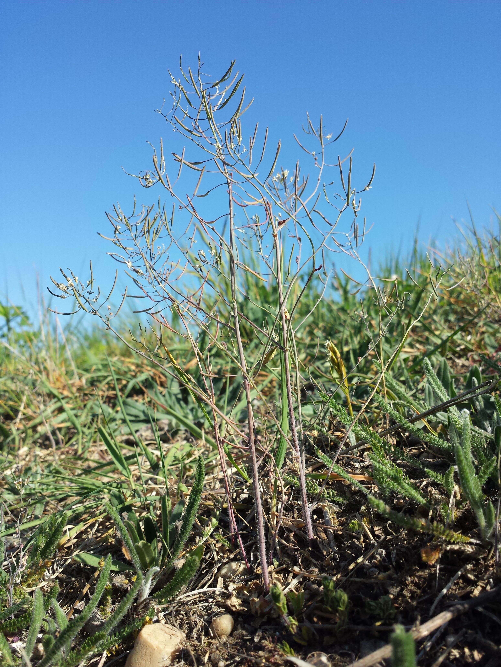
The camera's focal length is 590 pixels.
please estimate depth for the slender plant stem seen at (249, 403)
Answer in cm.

21.6 cm

